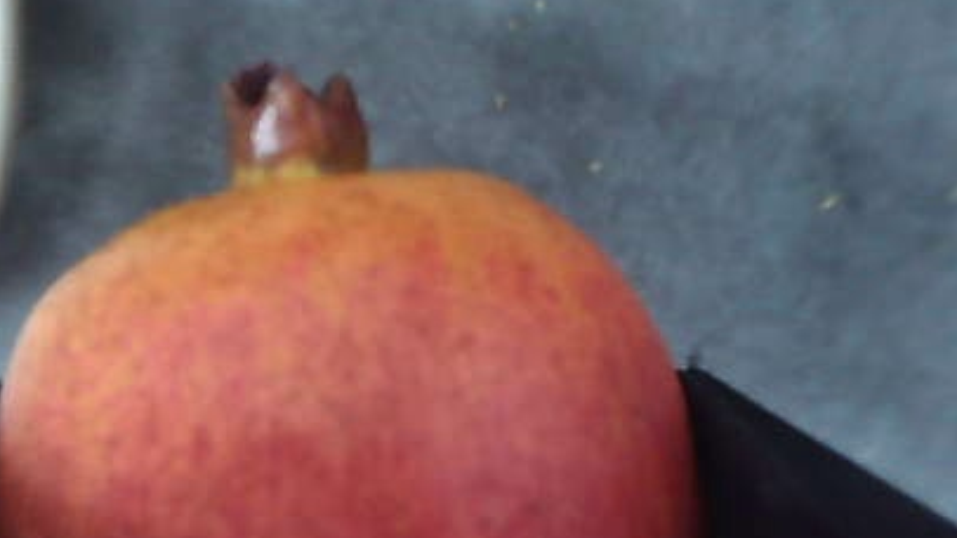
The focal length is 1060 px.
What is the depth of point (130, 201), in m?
0.166
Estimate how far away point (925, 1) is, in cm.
14.2
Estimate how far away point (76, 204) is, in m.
0.168
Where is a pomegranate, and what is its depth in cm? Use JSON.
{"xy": [345, 454], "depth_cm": 8.3}
